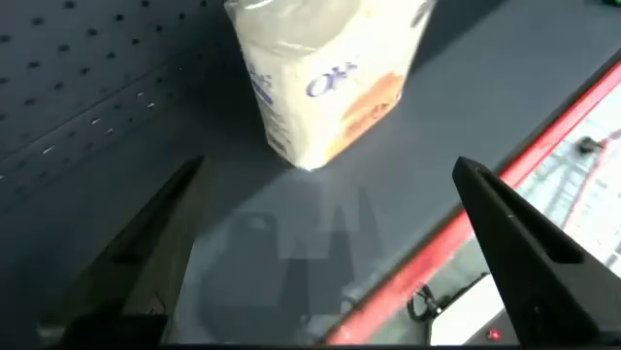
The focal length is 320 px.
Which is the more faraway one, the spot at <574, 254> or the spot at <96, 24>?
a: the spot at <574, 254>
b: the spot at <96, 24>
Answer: b: the spot at <96, 24>
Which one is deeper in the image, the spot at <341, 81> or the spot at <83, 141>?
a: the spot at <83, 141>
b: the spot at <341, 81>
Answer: a: the spot at <83, 141>
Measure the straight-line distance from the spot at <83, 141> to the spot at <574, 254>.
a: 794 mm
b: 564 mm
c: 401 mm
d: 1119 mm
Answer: c: 401 mm
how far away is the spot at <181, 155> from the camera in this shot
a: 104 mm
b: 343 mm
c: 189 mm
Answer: b: 343 mm
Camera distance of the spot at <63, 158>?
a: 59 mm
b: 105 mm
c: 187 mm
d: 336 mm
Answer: d: 336 mm
